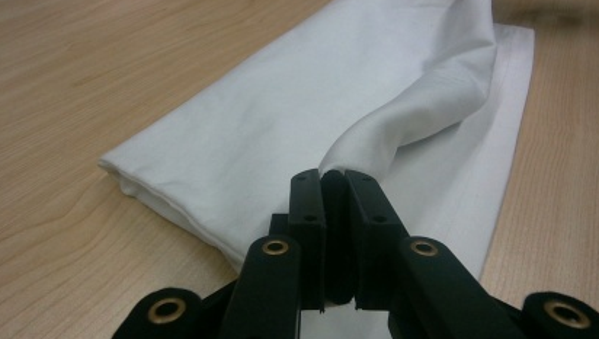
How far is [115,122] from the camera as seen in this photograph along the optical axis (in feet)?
0.70

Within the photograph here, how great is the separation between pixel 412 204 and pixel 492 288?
0.173ft

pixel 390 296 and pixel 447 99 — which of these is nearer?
pixel 390 296

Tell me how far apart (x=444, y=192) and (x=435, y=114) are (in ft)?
0.14

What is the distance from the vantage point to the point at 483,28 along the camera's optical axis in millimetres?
223

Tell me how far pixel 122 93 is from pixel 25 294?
0.488 ft

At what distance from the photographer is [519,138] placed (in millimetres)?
210

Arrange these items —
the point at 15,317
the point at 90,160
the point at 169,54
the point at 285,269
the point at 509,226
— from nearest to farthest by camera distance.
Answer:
1. the point at 285,269
2. the point at 15,317
3. the point at 509,226
4. the point at 90,160
5. the point at 169,54

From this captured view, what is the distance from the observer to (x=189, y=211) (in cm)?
14.4

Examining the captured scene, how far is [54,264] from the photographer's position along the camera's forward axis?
14.5 cm

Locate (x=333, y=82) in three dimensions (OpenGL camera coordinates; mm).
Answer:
(25, 65, -234)

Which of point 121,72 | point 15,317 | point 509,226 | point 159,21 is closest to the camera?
point 15,317

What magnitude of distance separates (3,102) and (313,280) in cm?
27.2

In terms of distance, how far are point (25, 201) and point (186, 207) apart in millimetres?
97

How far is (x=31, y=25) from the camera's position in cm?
30.8

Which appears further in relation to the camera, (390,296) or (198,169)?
(198,169)

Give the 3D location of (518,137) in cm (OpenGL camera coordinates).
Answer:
(14.7, 2.2, -21.1)

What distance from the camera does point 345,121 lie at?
0.675 ft

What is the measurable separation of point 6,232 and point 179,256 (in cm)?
8.9

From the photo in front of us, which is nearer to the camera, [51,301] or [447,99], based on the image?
[51,301]

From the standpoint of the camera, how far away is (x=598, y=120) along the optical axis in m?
0.23

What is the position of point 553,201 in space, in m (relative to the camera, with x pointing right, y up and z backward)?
(0.142, -0.018, -0.175)

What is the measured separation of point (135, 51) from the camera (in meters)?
0.28
